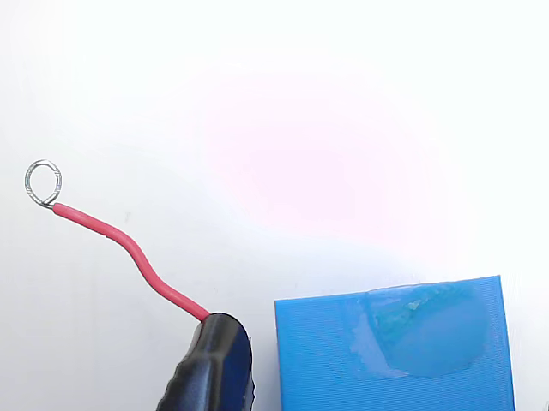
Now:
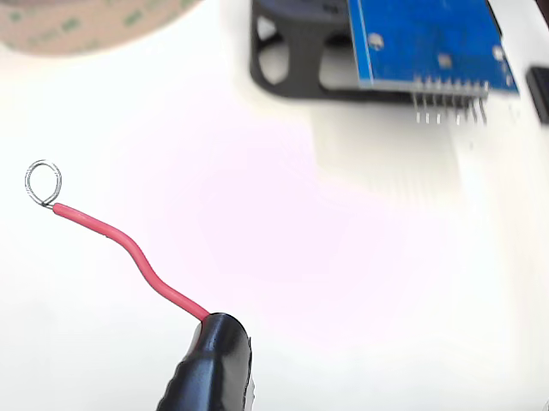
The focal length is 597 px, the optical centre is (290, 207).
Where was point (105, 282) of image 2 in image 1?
out of view
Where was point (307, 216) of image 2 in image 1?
out of view
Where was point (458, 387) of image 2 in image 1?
out of view
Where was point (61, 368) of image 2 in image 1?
out of view
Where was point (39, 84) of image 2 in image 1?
out of view
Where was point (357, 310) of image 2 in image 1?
out of view
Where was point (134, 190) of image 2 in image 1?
out of view
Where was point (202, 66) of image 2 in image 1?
out of view
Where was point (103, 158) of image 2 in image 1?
out of view
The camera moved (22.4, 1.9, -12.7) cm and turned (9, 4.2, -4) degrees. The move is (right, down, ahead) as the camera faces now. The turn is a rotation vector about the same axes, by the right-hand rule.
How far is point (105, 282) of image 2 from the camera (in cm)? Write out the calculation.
Match in image 1: out of view, so can't triangulate
Depth ≈ 29.7 cm
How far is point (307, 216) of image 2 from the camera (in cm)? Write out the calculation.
Match in image 1: out of view, so can't triangulate
Depth ≈ 32.5 cm
